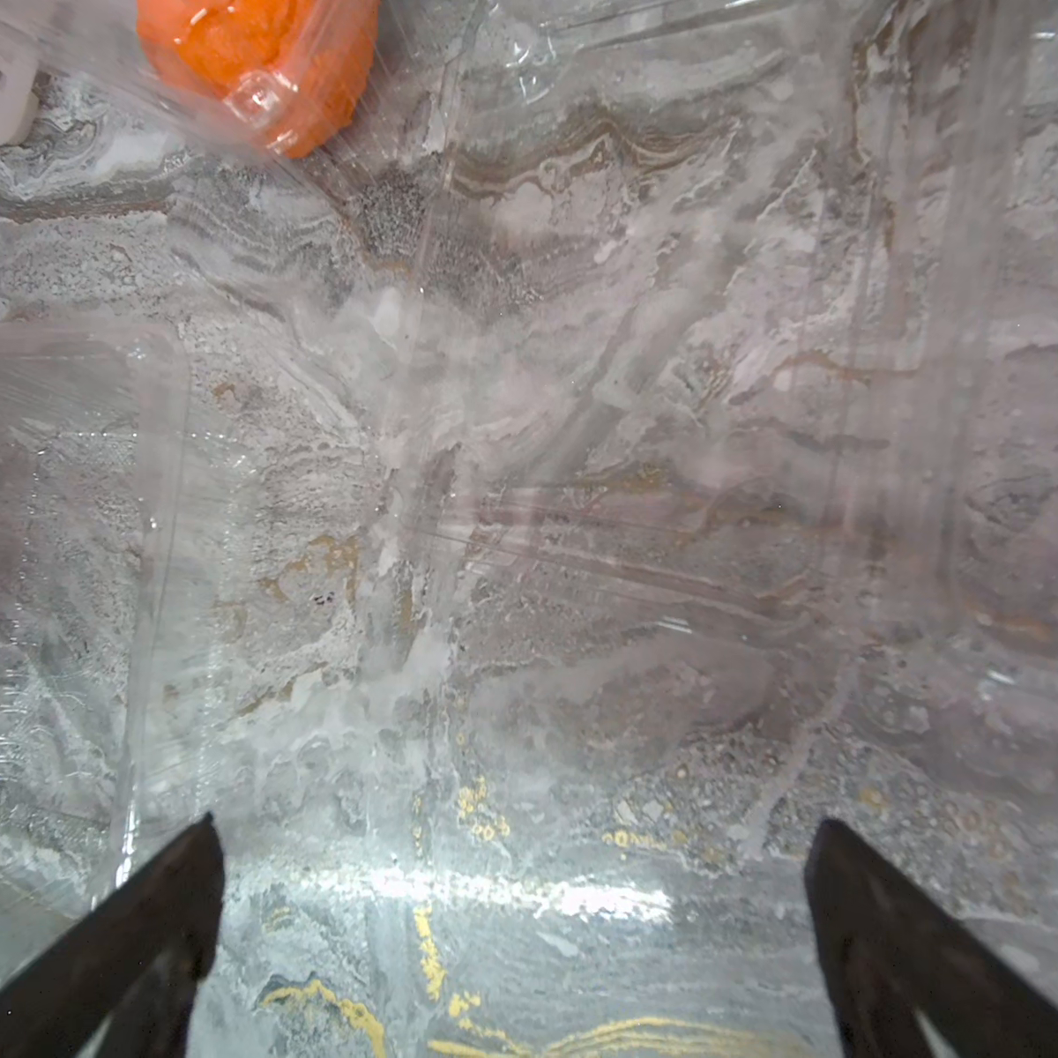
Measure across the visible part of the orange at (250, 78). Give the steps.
Real size ≈ 5.8 cm
Opposite edges: (162, 78), (367, 78)
Apparent size = 367 − 162 = 205 px
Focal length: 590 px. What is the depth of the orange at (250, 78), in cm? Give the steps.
Depth = focal length × real size / apparent size = 590 × 5.8 / 205 = 16.7 cm
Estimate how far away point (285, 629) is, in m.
0.196
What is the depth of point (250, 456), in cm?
20.6
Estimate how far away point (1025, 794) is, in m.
0.140
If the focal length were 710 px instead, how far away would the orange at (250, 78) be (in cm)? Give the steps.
Depth = focal length × real size / apparent size = 710 × 5.8 / 205 = 20.1 cm
